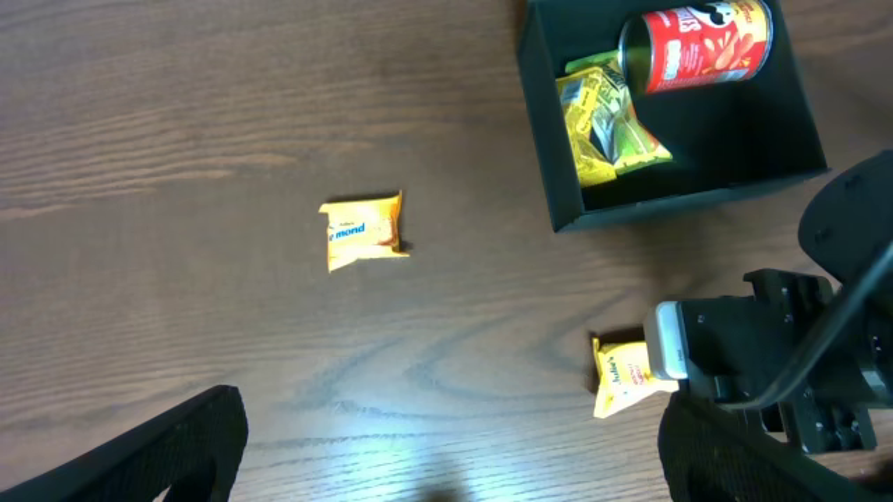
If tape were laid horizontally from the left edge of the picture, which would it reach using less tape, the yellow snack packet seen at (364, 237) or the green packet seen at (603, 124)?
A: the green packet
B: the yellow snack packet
B
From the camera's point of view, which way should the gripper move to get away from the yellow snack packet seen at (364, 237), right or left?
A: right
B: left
A
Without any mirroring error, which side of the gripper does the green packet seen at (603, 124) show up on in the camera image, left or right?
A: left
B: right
B
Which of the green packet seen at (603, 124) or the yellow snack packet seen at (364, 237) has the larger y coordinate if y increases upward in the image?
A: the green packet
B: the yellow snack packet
A
